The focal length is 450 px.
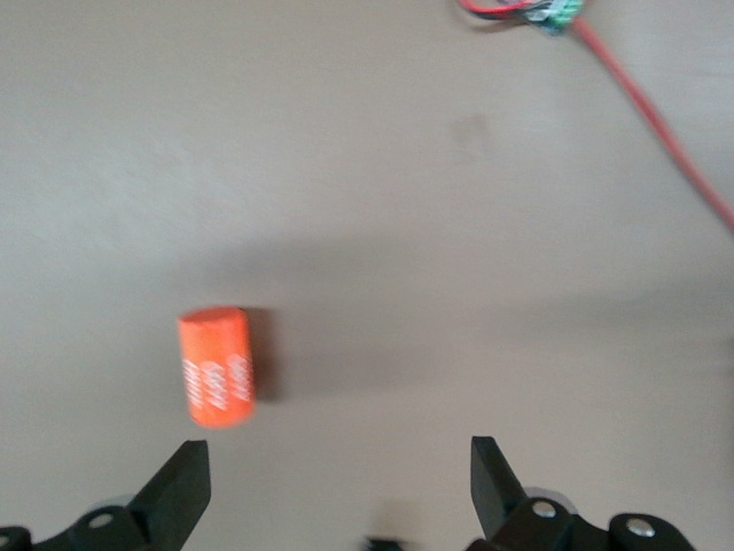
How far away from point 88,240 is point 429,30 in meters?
0.306

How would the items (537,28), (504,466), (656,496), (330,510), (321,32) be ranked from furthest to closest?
(330,510)
(656,496)
(321,32)
(537,28)
(504,466)

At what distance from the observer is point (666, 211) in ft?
0.944

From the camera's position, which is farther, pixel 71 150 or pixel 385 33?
pixel 71 150

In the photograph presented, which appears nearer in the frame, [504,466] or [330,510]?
[504,466]

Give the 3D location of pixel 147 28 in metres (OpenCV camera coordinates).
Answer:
(-0.160, -0.181, 0.316)

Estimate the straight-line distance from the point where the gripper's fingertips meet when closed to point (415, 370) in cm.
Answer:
18.0

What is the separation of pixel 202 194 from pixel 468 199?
197 mm

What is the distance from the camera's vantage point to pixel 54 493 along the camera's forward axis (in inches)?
16.55

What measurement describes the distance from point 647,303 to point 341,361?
0.728ft

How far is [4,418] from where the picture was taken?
0.411 meters

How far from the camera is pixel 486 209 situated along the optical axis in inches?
12.01

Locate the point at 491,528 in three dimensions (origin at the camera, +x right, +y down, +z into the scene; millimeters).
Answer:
(34, 69, 123)

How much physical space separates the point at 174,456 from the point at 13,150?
0.350 metres

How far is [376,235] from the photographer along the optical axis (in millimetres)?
321

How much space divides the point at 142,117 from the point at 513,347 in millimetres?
323

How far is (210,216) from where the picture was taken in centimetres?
33.8

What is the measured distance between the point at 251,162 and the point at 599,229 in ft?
0.812

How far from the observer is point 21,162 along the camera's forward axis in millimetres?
353

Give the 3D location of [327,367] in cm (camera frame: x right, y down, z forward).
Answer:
(-3.4, 6.9, 35.0)

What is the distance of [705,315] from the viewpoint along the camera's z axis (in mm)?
297

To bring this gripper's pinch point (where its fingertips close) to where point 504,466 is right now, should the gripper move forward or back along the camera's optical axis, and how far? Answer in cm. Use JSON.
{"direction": "back", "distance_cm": 3.7}

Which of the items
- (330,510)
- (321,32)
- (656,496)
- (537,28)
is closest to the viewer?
(537,28)

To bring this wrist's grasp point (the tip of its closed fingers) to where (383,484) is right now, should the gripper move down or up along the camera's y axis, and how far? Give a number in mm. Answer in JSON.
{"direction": "down", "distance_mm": 105}

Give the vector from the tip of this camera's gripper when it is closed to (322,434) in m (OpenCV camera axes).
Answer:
(-0.029, 0.063, 0.198)

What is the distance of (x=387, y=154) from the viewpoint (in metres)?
0.308

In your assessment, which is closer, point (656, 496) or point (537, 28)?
point (537, 28)
